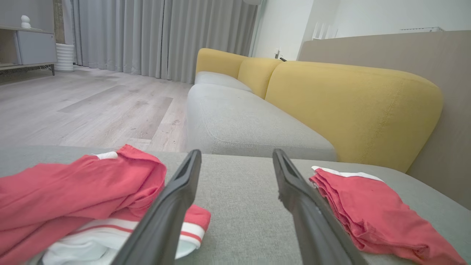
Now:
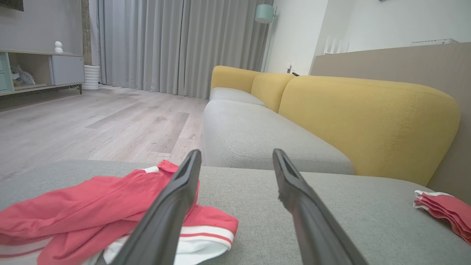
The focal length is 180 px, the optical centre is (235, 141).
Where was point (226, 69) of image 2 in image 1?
[212, 52]
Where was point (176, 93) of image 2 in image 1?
[158, 77]
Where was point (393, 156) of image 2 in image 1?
[376, 143]
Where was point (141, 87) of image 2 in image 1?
[121, 69]
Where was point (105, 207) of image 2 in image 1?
[42, 201]
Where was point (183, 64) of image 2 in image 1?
[166, 46]
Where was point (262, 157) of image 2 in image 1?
[246, 143]
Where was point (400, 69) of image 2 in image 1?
[387, 56]
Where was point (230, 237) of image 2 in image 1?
[199, 234]
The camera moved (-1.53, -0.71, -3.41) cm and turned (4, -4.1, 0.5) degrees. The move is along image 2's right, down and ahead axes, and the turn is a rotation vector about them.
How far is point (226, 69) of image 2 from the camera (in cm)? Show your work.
Same point in image 1: (212, 52)
Lens distortion: small
With the camera's turn undone = (212, 52) rotated by (-4, 4.1, -0.5) degrees = (225, 68)
Shift in x = 225 − 226 = -1 px, too small to triangulate
Depth by eye ≈ 273.3 cm
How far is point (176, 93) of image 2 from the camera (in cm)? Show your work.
Same point in image 1: (158, 77)
Lens distortion: small
With the camera's turn undone = (158, 77) rotated by (-4, 4.1, -0.5) degrees = (174, 93)
Shift in x = 174 − 176 = -2 px, too small to triangulate
Depth by eye ≈ 348.5 cm
